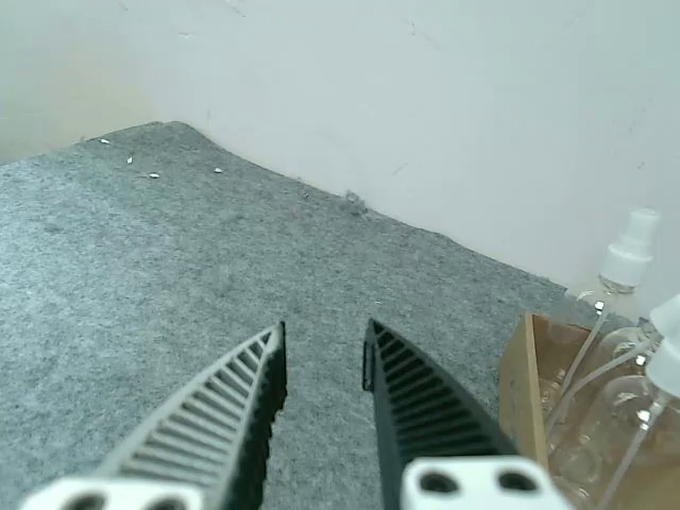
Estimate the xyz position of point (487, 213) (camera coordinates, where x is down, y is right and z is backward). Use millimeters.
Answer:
(-42, 140, -449)

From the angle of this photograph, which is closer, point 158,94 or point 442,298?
point 442,298

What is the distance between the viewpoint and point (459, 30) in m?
0.396

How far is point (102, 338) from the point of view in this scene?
27.1 centimetres

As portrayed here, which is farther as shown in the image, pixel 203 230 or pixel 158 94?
pixel 158 94

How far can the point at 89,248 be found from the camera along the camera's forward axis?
1.069 feet

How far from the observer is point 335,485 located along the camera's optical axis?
0.745 ft

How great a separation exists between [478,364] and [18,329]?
10.73 inches

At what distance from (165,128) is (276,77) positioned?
0.124 metres

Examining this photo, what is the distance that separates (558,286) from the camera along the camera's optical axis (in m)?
0.403

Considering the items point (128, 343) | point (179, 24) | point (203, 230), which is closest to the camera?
point (128, 343)

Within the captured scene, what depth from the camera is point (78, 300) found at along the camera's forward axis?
0.289 m

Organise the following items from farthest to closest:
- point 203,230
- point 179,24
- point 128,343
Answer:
point 179,24, point 203,230, point 128,343

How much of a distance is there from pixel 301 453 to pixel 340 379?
0.169 ft

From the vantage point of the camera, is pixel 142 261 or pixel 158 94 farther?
pixel 158 94

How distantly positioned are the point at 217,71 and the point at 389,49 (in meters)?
0.196

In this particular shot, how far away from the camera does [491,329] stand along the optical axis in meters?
0.339

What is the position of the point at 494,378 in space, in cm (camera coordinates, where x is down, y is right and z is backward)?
(7.7, 10.0, -30.5)

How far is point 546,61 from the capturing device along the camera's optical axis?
377 mm

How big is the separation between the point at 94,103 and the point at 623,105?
0.581 metres

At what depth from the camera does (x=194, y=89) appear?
1.749 ft

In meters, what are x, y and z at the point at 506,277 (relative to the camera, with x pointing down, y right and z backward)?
(0.017, 0.138, -0.394)

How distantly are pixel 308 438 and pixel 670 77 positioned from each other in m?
0.354
